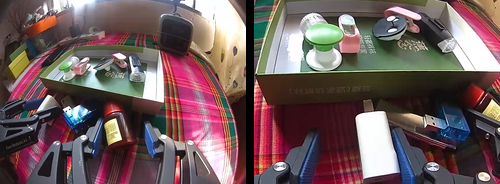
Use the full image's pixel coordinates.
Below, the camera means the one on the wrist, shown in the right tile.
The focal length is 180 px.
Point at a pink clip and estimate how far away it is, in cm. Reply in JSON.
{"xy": [406, 13], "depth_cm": 20.5}
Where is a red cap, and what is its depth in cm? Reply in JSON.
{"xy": [473, 95], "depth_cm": 13.6}
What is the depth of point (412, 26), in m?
0.21
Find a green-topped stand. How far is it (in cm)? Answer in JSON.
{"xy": [323, 40], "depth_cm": 13.9}
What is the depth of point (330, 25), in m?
0.15
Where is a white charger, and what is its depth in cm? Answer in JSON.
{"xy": [376, 144], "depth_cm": 9.8}
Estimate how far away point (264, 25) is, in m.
0.20
